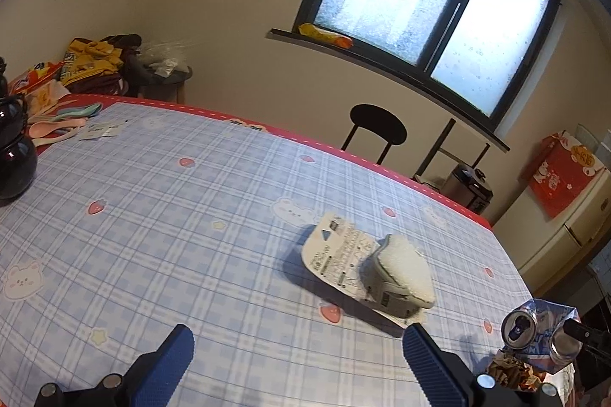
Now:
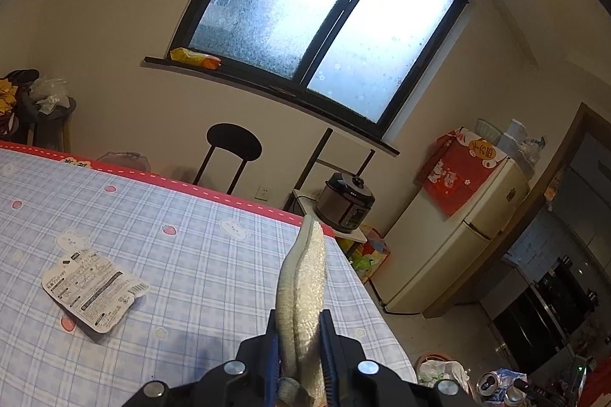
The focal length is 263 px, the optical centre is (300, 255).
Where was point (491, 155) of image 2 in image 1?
[591, 163]
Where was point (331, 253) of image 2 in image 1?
[497, 247]
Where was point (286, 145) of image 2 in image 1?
[413, 131]
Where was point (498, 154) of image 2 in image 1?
[597, 163]
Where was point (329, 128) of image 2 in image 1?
[452, 118]
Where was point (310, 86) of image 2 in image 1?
[433, 75]
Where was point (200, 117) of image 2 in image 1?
[334, 96]
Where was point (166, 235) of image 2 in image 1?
[388, 216]
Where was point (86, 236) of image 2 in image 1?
[311, 209]
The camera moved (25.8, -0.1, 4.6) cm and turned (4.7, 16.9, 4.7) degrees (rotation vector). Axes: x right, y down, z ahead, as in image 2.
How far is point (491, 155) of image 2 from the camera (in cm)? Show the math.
Match in image 1: (591, 163)
Lens distortion: too large to triangulate
Depth by eye ≈ 117.8 cm
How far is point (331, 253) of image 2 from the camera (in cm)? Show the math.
Match in image 1: (497, 247)
Lens distortion: too large to triangulate
Depth by eye ≈ 62.6 cm
